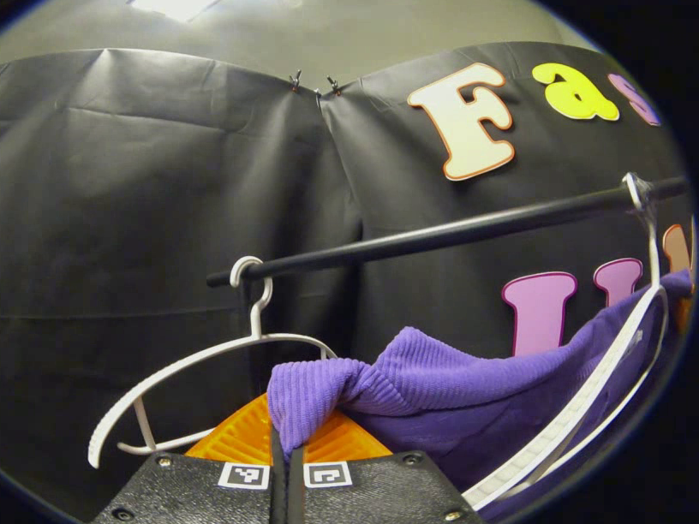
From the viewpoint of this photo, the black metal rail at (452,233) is 170 mm away.
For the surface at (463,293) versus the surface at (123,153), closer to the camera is the surface at (123,153).
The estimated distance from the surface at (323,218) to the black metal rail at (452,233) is 415 mm.
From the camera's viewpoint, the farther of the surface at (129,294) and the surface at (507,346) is the surface at (507,346).
